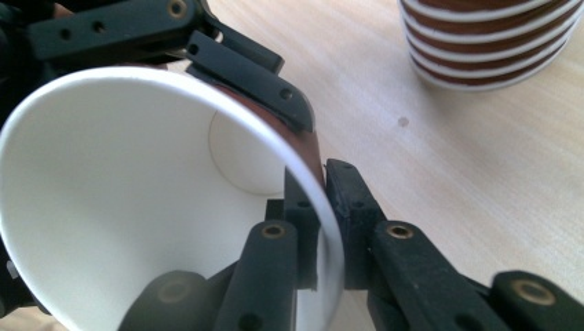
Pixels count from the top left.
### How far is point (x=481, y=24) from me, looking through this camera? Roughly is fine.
135 millimetres.

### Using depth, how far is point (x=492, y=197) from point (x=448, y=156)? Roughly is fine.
31 millimetres.

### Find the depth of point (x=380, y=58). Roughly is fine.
215 millimetres.

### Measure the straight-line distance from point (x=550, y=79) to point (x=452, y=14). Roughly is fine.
77 millimetres.

